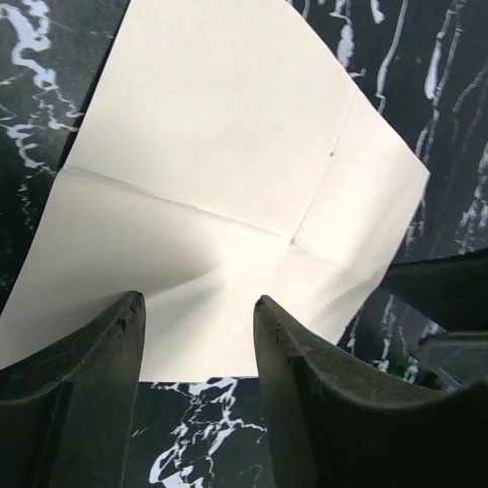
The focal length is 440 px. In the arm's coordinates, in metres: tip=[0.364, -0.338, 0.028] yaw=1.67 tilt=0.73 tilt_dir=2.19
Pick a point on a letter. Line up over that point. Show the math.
Letter: pixel (218, 153)
Where the gripper would land: (174, 283)
Error right in the picture ≈ 0.018 m
Error up in the picture ≈ 0.044 m
Picture right, in the arm's axes = (cos(yaw), sin(yaw)) = (cos(1.67), sin(1.67)) = (-0.099, 0.995)
Picture up, in the arm's axes = (-sin(yaw), cos(yaw)) = (-0.995, -0.099)
Move = error right * picture right + error up * picture up = 0.018 * (-0.099, 0.995) + 0.044 * (-0.995, -0.099) = (-0.046, 0.014) m
Target = tip + move = (0.364, -0.338) + (-0.046, 0.014) = (0.318, -0.324) m
Length of the move = sqrt((-0.046)^2 + 0.014^2) = 0.048 m
Lined up before the move (within 0.02 m)? 0.048 >= 0.02, so no
